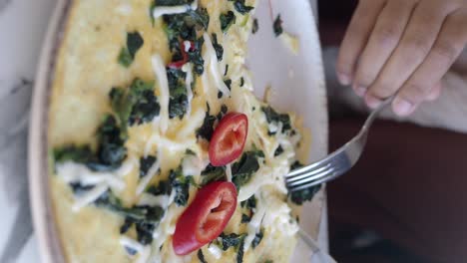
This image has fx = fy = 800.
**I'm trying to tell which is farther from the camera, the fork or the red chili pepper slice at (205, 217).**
the fork

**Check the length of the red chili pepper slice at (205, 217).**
54 millimeters

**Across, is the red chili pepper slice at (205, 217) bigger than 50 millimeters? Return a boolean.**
false

